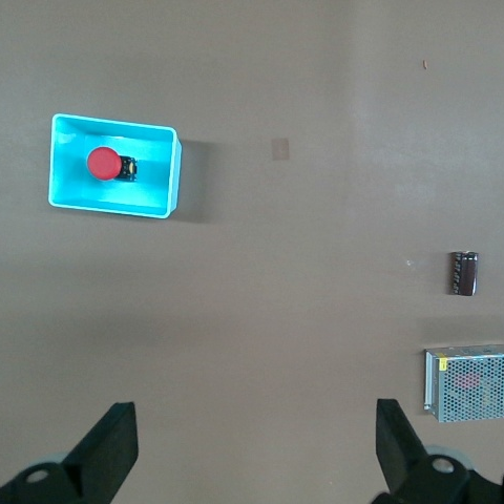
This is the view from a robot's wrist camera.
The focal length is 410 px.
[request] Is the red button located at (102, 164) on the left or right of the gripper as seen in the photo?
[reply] It's left for the red button located at (102, 164).
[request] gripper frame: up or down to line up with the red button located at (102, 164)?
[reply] You'd move up.
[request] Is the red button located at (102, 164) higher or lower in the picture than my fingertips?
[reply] In the picture, the red button located at (102, 164) appears higher than the fingertips.
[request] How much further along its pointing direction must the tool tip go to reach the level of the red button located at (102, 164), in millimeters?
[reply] Looks like 320 millimeters.
